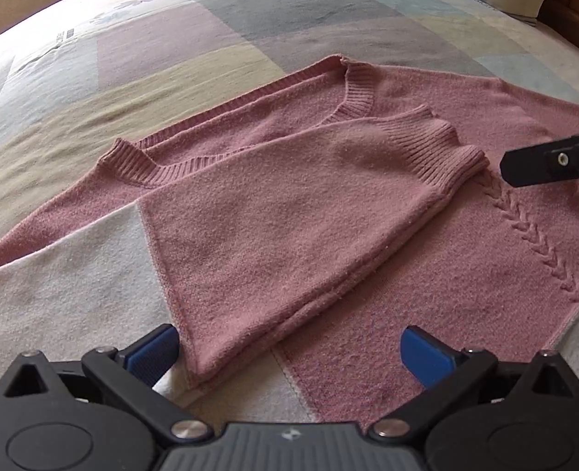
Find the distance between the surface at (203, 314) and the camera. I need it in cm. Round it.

about 16 cm

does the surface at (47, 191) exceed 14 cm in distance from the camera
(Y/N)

Y

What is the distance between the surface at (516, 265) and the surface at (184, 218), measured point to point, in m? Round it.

about 0.20 m

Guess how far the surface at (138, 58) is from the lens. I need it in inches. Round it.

about 13 in

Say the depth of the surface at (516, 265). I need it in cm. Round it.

about 17 cm

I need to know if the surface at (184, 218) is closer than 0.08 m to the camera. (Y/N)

N

